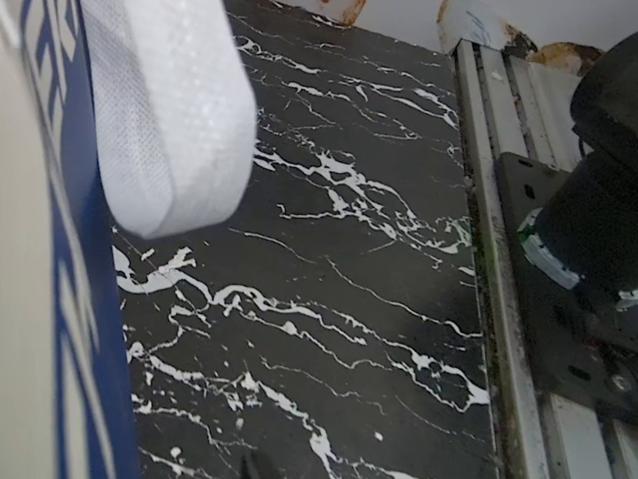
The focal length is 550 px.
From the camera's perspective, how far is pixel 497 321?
37.3 cm

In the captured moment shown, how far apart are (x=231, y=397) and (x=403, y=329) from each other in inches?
4.50

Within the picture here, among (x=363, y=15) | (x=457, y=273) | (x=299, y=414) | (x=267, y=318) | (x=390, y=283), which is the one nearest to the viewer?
(x=299, y=414)

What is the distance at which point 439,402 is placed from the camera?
1.043 feet

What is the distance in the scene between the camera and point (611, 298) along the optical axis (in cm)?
39.9

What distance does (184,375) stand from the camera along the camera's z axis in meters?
0.263

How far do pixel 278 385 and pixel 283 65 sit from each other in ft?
0.980

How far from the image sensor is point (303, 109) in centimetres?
45.8

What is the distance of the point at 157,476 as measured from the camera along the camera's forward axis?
22.7cm

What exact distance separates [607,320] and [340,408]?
18.0 cm

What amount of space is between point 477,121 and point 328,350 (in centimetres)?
30.1

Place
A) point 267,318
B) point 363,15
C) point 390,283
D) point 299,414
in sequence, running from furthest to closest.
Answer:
point 363,15 > point 390,283 > point 267,318 > point 299,414

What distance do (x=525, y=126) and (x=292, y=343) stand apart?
1.155 feet

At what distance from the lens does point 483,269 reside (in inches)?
15.84

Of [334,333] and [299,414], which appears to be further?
[334,333]

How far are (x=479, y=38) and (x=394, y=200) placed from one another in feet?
1.029

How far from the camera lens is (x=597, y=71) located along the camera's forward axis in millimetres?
334

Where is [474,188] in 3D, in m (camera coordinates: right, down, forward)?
(0.109, -0.039, 0.474)

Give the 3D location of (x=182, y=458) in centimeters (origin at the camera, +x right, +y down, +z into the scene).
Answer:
(-5.9, 8.7, 23.7)

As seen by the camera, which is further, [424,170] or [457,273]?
[424,170]

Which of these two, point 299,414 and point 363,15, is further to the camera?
point 363,15

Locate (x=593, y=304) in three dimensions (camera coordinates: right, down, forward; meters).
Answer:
(0.149, 0.032, 0.390)

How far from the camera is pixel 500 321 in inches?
14.72
